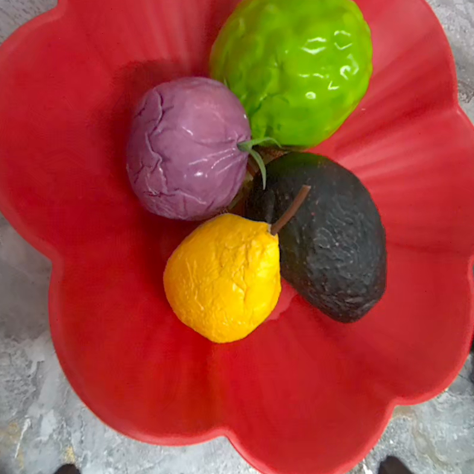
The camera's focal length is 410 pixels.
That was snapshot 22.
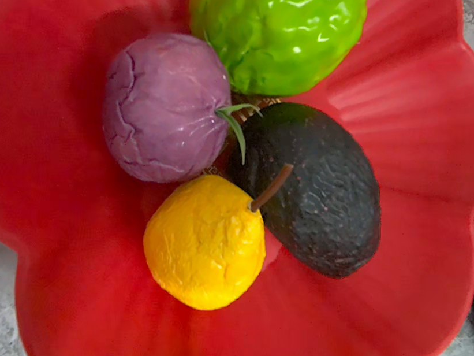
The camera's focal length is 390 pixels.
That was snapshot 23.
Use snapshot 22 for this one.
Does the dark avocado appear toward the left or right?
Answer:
right
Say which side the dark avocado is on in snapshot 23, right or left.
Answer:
right
